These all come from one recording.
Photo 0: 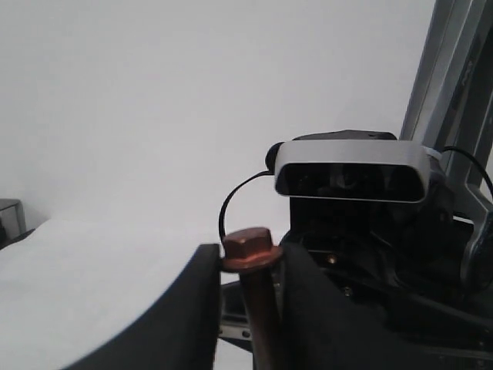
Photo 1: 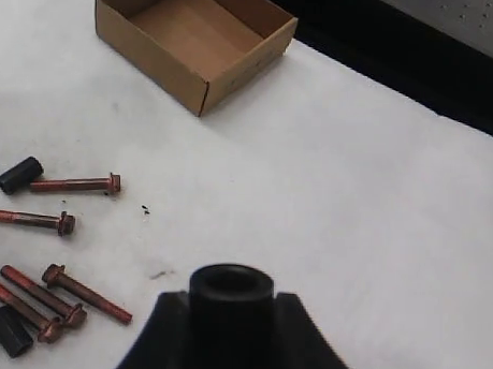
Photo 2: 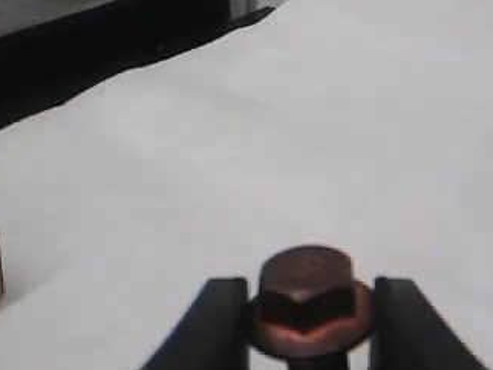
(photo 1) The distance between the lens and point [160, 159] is 48.2 centimetres.
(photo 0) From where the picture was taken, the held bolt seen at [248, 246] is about 10.8 centimetres away.
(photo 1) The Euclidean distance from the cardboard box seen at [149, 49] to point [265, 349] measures 42.5 centimetres.
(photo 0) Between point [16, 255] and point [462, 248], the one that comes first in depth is point [462, 248].
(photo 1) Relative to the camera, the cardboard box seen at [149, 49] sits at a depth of 49.0 centimetres.
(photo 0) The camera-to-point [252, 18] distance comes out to 67.9 centimetres.
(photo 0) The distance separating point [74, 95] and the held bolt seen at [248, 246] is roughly 74.0 centimetres.
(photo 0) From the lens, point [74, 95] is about 74.7 centimetres away.
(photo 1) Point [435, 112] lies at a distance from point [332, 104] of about 14.0 centimetres.
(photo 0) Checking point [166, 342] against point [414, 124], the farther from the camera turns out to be point [414, 124].
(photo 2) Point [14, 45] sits 72.2 centimetres from the camera.
